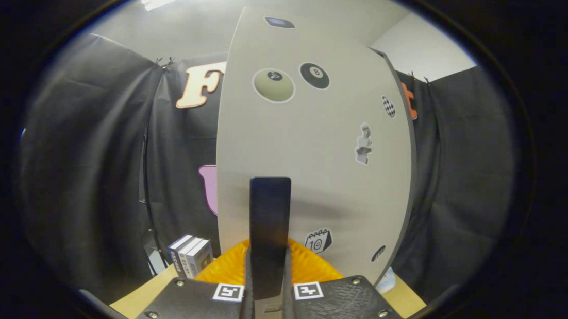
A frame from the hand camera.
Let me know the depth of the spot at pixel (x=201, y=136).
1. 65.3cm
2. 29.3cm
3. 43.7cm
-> 1
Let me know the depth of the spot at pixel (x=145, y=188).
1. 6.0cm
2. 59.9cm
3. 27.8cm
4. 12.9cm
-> 2
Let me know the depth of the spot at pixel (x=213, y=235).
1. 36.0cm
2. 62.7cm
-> 2
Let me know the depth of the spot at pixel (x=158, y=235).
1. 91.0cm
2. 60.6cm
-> 2
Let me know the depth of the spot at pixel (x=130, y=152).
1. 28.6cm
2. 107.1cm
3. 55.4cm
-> 3
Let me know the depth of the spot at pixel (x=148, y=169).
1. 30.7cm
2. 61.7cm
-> 2
